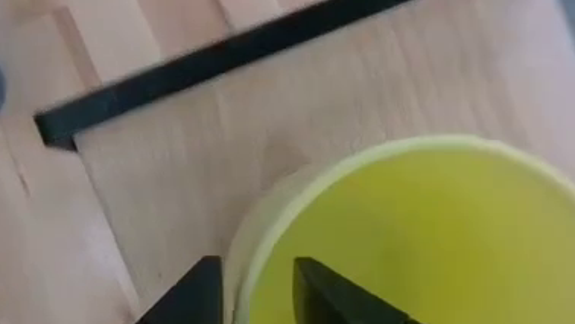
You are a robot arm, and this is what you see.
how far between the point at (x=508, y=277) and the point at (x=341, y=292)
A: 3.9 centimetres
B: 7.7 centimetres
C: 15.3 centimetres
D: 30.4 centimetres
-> B
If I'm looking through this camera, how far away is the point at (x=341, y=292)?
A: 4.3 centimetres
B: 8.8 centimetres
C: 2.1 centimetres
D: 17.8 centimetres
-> B
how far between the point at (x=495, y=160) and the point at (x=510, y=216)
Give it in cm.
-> 2.6 centimetres
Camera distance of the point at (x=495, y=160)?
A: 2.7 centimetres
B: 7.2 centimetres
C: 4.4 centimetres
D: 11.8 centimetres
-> D
